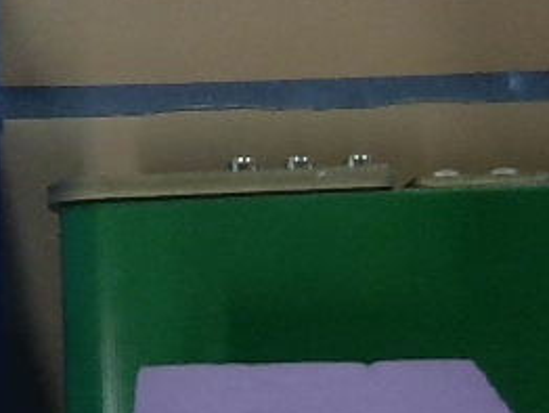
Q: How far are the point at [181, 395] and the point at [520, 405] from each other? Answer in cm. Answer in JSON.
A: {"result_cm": 10.0}
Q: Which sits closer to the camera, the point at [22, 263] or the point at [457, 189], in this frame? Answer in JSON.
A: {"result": "point at [457, 189]"}
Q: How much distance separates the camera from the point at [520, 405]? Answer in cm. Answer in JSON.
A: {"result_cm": 22.5}
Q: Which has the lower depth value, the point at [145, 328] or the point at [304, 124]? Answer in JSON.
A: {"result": "point at [145, 328]"}
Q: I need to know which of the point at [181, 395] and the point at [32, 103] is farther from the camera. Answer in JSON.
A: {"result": "point at [32, 103]"}
